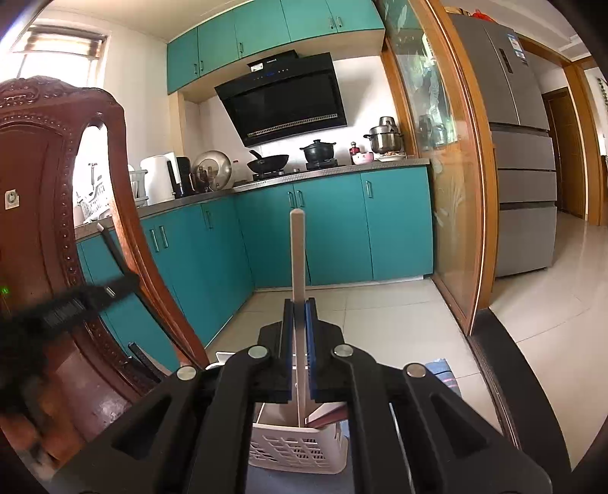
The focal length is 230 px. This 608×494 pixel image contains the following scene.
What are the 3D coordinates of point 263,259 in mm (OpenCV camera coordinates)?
(-253, 82, 1589)

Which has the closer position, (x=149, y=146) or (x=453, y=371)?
(x=453, y=371)

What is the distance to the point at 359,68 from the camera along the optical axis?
1470 mm

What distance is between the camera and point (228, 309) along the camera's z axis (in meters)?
1.290

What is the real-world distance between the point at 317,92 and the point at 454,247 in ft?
4.478

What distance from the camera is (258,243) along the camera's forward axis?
5.113ft

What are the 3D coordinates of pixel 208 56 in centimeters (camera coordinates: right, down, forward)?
(-72.2, -148.6, 126.3)

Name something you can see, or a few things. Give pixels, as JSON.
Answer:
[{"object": "basket", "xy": [293, 452]}, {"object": "window", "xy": [61, 53]}]

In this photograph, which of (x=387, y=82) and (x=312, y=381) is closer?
(x=312, y=381)

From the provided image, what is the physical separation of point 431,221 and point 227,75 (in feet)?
6.081

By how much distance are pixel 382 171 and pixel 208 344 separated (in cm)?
134.9

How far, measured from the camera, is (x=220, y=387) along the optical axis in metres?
0.060

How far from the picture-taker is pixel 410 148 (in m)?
1.475

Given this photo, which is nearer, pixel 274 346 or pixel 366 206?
pixel 274 346

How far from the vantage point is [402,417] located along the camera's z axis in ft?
0.188

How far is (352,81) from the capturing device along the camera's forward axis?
1519 mm

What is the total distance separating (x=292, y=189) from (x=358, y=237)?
49.6cm

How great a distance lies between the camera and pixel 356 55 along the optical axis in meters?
1.407
